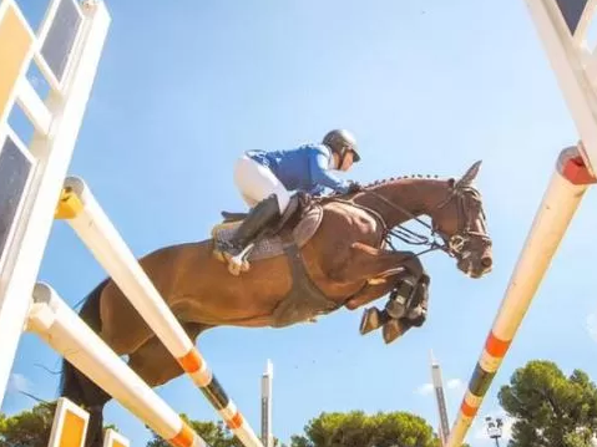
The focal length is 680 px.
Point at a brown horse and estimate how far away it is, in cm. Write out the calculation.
Location: (289, 293)
Edge pixels: (65, 364), (480, 211)
Apparent span = √((480 - 65)² + (364 - 211)²) = 442 px
Actual span ≈ 250.2 cm
Depth = focal length · actual span / apparent span = 680 · 250.2 / 442 = 384.9 cm
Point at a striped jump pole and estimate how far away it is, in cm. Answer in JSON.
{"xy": [525, 280], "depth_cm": 277.8}
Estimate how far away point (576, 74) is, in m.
2.112
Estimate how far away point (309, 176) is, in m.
4.256
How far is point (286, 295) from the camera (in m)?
3.776
